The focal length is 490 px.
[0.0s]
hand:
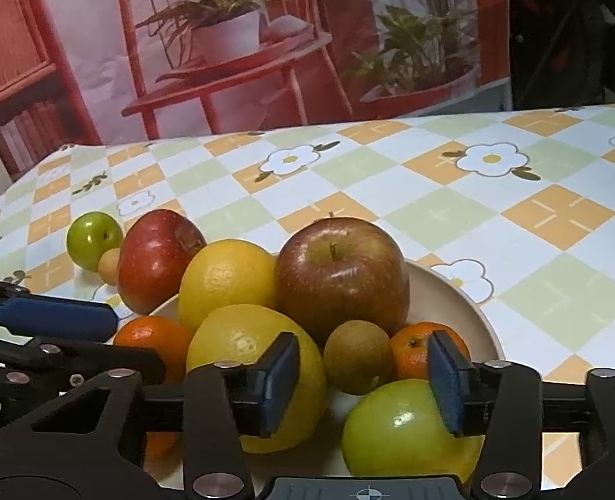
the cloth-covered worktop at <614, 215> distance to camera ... 26.0 cm.
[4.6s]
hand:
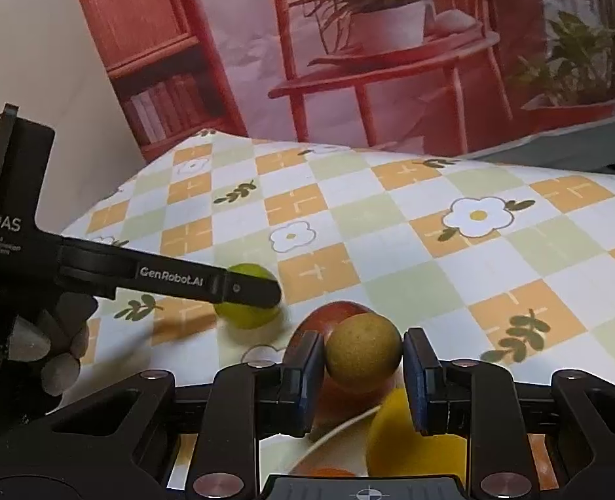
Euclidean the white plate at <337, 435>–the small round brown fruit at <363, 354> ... 10.8 cm.
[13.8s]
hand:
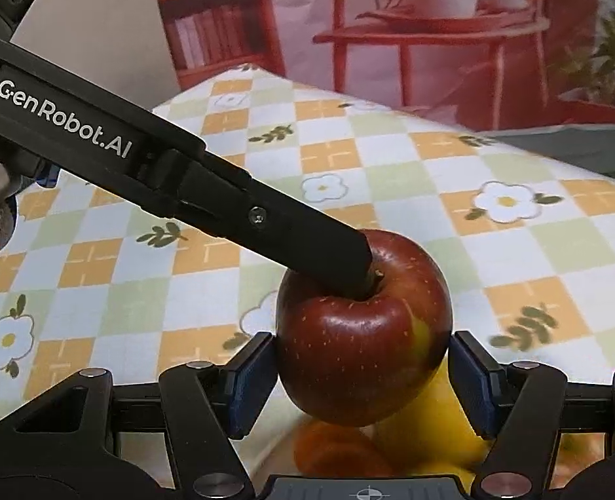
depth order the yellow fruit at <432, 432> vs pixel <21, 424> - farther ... The yellow fruit at <432, 432>.
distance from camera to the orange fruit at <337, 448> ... 20.8 cm.
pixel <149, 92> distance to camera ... 120.8 cm.
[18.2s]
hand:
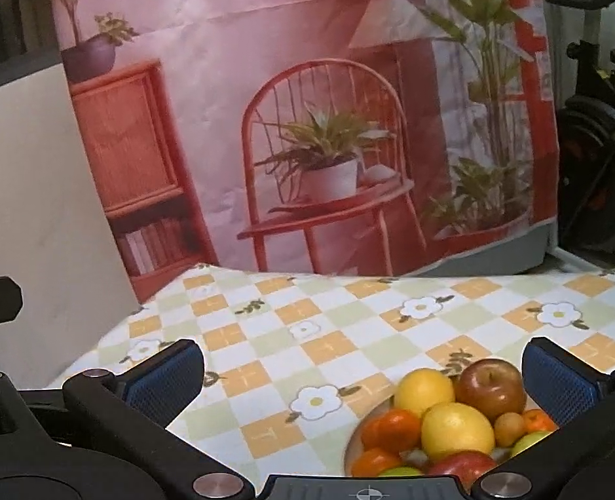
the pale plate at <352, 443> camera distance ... 40.4 cm.
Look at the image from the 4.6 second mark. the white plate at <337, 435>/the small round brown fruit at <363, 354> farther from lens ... The white plate.
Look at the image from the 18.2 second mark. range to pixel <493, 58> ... 116.1 cm.
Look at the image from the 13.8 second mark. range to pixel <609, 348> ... 25.2 cm.
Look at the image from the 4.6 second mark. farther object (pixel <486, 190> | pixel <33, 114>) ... Pixel <33, 114>.
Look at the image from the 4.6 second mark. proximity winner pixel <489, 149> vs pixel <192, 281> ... Pixel <192, 281>.
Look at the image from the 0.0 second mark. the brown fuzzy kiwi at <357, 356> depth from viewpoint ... 17.9 cm.
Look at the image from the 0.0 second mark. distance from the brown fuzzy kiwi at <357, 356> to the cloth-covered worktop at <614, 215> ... 19.9 cm.
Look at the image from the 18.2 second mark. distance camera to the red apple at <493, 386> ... 37.5 cm.
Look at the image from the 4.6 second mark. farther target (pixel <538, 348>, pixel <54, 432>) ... Pixel <538, 348>.
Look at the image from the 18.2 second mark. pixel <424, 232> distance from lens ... 126.9 cm.
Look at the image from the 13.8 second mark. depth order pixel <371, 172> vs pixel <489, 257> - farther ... Pixel <371, 172>.
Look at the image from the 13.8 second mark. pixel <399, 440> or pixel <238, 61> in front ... Pixel <399, 440>.
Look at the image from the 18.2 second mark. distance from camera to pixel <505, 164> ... 127.2 cm.
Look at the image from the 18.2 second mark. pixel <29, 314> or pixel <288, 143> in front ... Pixel <288, 143>.
